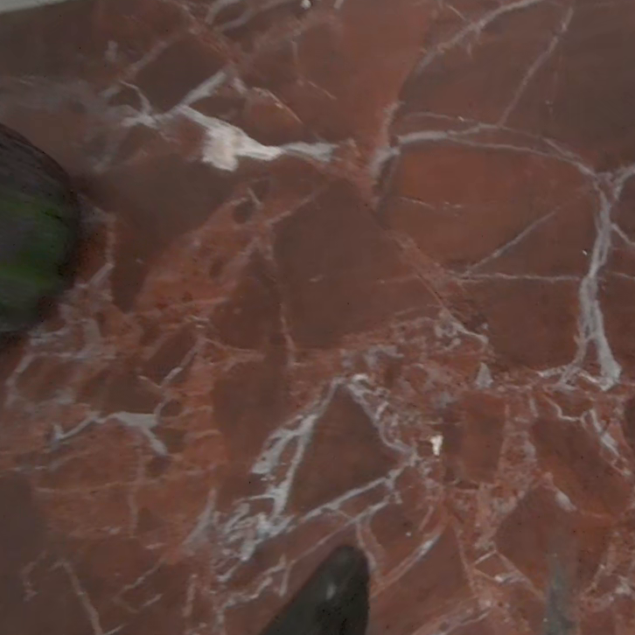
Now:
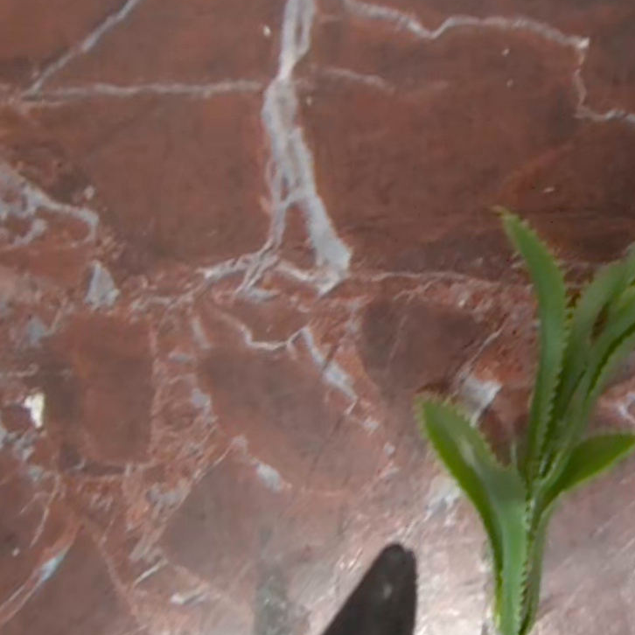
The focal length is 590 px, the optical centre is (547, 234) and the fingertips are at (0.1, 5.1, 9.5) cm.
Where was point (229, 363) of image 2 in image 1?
[547, 427]
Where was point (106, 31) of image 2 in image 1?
[506, 248]
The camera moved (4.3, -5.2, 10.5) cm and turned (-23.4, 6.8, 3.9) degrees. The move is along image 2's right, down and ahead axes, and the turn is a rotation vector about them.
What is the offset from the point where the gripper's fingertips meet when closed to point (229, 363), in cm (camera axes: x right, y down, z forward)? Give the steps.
Match in image 1: (547, 427)
Lens distortion: small
With the camera's turn undone = (547, 427) rotated by (23.4, -6.8, -3.9) degrees = (482, 182)
Parallax in x = 482 - 229 = 253 px
Pixels from centre = 482 - 547 = -65 px
Depth = (focal length · move right - pixels from centre · move ahead) / parallax = (590 · 4.3 - (-65) · 10.5) / 253 = (2537 - (-682.5)) / 253 = 3219.5 / 253 = 12.7 cm
Right of the camera ≈ -6.8 cm
Down from the camera ≈ 2.6 cm
From the fingertips = (right, down, depth) - fingertips = (-6.8, 2.6, 12.7) - (0.1, 5.1, 9.5) = (-6.9, -2.5, 3.2) cm
Would closing now pinch that exact spot? no
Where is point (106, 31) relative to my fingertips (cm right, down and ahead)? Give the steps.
Match in image 1: (506, 248)
Lens distortion: small
With the camera's turn undone = (506, 248) rotated by (23.4, -6.8, -3.9) degrees = (420, -1)
Parallax in x = 420 - 106 = 314 px
Pixels from centre = 420 - 547 = -127 px
Depth = (focal length · move right - pixels from centre · move ahead) / parallax = (590 · 4.3 - (-127) · 10.5) / 314 = (2537 - (-1333.5)) / 314 = 3870.5 / 314 = 12.3 cm
Right of the camera ≈ -9.2 cm
Down from the camera ≈ -4.0 cm
From the fingertips = (right, down, depth) - fingertips = (-9.2, -4.0, 12.3) - (0.1, 5.1, 9.5) = (-9.3, -9.1, 2.8) cm
Would closing now pinch that exact spot? no
